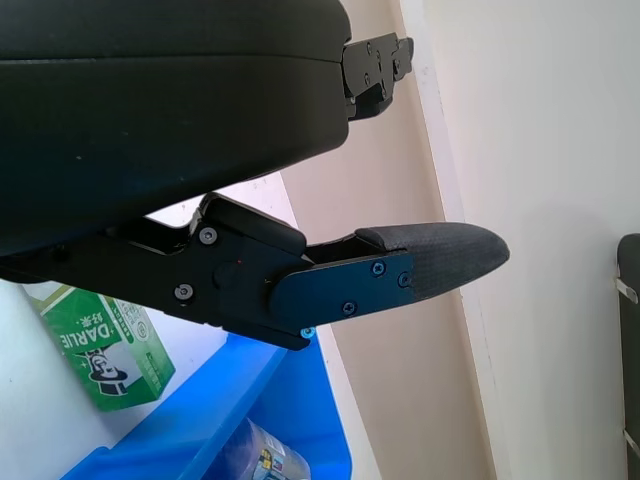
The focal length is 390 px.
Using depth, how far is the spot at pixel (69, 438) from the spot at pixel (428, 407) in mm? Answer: Around 764 millimeters.
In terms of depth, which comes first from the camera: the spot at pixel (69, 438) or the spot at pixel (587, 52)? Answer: The spot at pixel (69, 438).
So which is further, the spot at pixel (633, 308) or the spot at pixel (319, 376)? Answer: The spot at pixel (633, 308), I'd say.
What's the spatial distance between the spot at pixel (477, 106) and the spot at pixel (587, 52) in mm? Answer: I get 169 millimeters.
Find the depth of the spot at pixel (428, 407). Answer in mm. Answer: Maybe 821 millimeters.
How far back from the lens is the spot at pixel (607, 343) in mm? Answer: About 756 millimeters.
